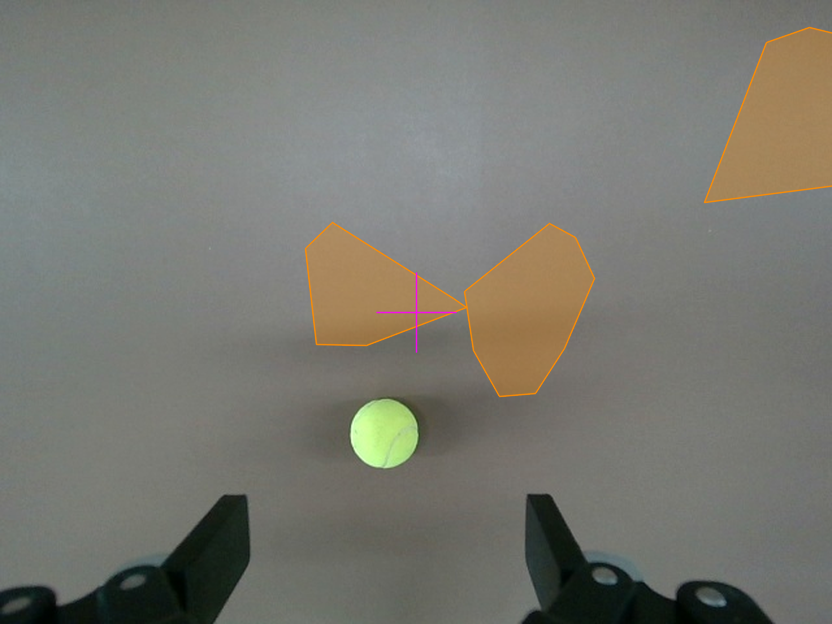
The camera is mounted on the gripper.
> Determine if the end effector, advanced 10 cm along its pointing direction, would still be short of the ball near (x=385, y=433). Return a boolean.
true
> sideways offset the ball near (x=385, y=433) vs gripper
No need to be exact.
About 2 cm left, I think.
